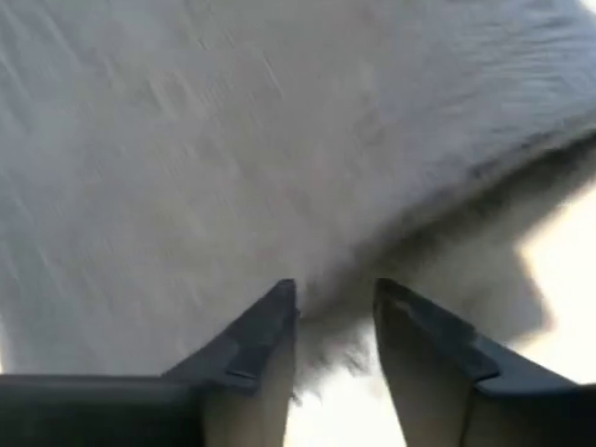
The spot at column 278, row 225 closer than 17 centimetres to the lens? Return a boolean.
True
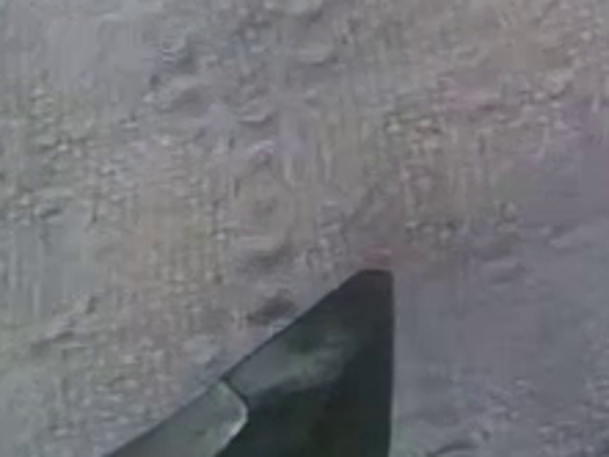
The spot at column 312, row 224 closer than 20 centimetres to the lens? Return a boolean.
True
